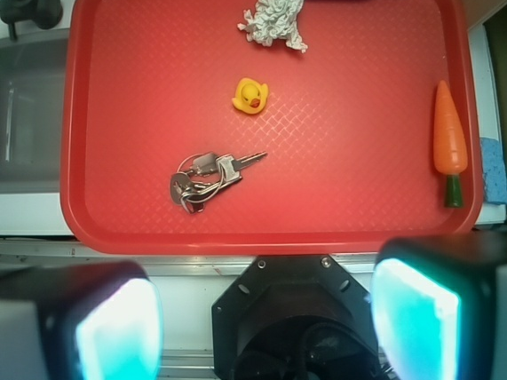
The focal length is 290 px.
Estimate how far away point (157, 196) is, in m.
0.282
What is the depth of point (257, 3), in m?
0.280
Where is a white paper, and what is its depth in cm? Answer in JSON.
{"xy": [273, 12], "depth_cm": 26.3}
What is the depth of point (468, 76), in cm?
28.1
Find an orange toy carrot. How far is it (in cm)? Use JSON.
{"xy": [450, 138], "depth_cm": 27.2}
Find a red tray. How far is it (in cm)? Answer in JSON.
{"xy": [116, 217], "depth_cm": 28.0}
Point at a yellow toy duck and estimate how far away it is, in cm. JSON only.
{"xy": [250, 95], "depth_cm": 27.6}
